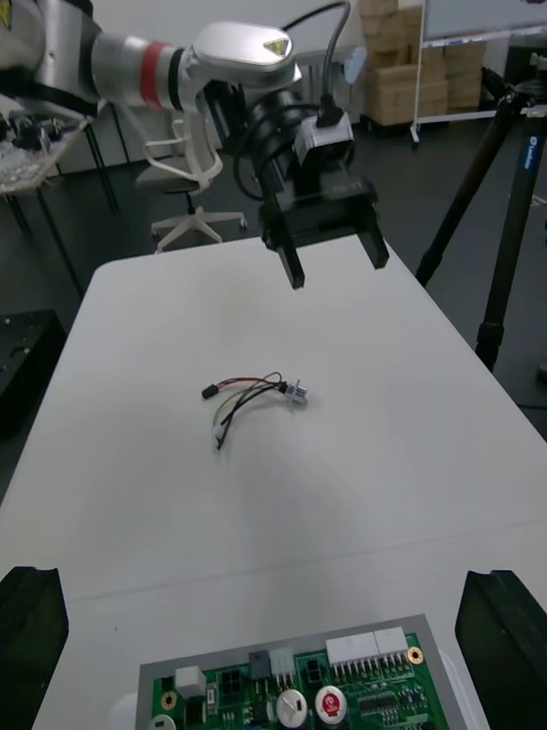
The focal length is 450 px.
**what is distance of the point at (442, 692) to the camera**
10.2 inches

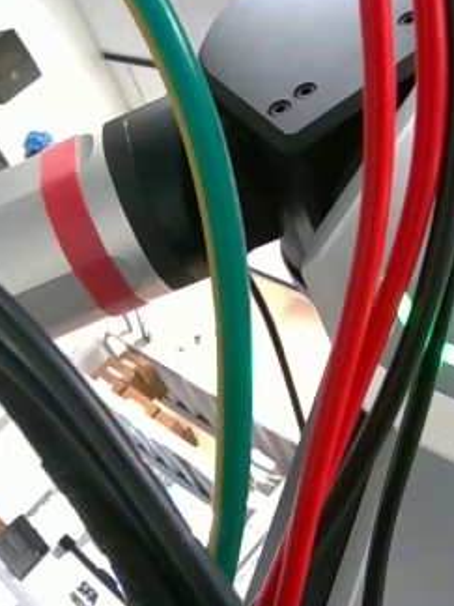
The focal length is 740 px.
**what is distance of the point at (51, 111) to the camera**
120.9 inches

